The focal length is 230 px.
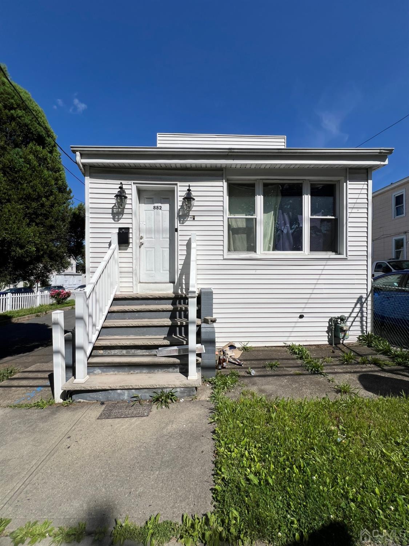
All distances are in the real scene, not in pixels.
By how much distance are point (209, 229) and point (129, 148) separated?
222 cm

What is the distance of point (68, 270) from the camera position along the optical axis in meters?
27.8

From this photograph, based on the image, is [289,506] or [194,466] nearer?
[289,506]

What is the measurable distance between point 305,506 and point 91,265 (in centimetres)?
463

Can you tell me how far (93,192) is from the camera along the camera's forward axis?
15.2ft

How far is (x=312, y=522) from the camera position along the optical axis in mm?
1422

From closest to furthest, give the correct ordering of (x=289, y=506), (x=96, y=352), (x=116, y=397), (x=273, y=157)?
1. (x=289, y=506)
2. (x=116, y=397)
3. (x=96, y=352)
4. (x=273, y=157)

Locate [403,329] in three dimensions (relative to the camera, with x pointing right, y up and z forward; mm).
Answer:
(4151, -1190, 4742)

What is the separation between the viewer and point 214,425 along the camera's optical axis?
2.43 m

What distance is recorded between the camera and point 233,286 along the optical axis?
480 centimetres

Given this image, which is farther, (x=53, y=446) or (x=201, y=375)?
(x=201, y=375)

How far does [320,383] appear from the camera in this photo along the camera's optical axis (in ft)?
10.7

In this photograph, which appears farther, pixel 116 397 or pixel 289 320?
pixel 289 320

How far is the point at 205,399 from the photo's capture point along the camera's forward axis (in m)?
2.95

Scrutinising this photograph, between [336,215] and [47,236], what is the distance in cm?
589

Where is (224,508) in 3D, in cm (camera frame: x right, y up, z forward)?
(13, -160, 154)

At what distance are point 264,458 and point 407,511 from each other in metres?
0.92

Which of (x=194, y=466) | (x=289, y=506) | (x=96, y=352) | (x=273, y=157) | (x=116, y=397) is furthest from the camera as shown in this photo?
(x=273, y=157)

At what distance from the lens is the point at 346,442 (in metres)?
2.05

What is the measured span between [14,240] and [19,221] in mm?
336

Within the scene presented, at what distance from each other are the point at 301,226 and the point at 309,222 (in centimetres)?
17

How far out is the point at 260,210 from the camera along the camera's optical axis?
4875mm

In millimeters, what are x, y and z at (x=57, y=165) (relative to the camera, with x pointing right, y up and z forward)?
(-2895, 2115, 4480)
